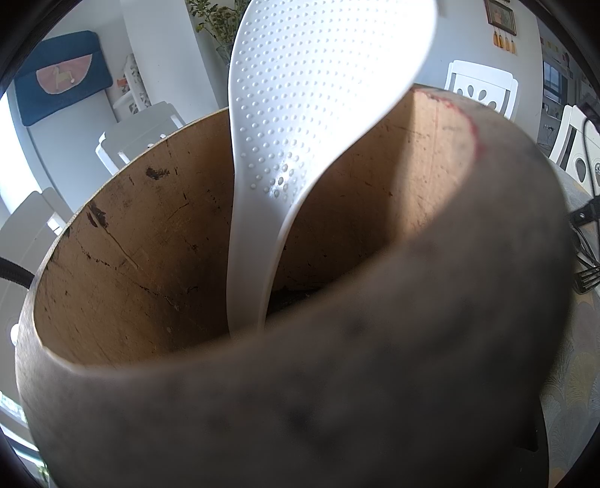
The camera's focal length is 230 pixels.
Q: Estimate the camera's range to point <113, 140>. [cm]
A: 32.2 cm
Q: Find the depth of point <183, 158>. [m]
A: 0.068 m
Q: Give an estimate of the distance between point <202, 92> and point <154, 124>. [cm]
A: 24.3 cm
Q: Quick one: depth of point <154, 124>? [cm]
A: 46.3 cm
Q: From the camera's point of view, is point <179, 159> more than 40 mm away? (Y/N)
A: Y
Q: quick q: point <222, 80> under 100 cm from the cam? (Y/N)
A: Y
